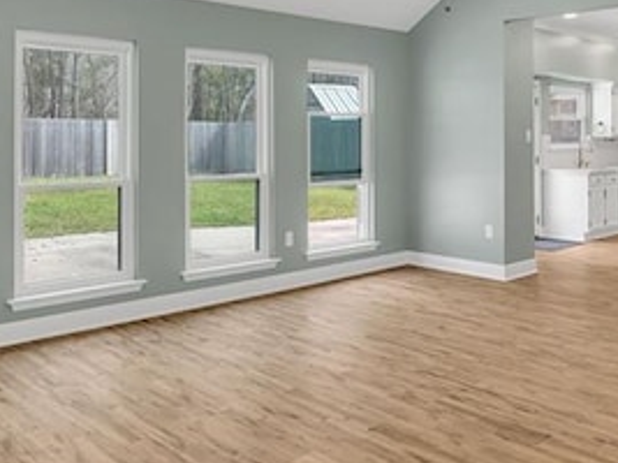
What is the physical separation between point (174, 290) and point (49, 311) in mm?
1022

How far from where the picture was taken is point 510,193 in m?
6.51

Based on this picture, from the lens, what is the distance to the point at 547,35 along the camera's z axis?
832cm

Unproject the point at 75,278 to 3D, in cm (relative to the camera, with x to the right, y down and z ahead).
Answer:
(-171, 32, 494)

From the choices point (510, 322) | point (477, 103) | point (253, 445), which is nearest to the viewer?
point (253, 445)

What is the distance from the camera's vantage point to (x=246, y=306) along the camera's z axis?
5.63 meters

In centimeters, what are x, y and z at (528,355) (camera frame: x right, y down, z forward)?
(138, 75, 439)

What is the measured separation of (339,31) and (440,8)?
1166 mm

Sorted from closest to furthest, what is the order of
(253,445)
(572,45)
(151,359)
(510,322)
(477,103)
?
(253,445), (151,359), (510,322), (477,103), (572,45)

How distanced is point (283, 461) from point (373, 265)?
416 cm

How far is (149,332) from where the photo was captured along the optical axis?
4.90 m

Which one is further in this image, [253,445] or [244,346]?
[244,346]

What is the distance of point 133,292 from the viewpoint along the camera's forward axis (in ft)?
16.9

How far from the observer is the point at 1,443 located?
10.2 ft

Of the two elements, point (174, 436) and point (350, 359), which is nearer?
point (174, 436)

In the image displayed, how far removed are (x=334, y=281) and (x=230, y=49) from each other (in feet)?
7.98

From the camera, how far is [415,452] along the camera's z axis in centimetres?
305

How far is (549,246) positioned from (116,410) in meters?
6.57

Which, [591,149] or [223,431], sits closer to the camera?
[223,431]

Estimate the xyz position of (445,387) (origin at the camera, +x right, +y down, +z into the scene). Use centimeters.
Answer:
(74, 83, 383)

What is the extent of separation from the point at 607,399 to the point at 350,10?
4.10 metres

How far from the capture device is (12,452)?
9.94 feet

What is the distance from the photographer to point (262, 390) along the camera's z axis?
12.4ft
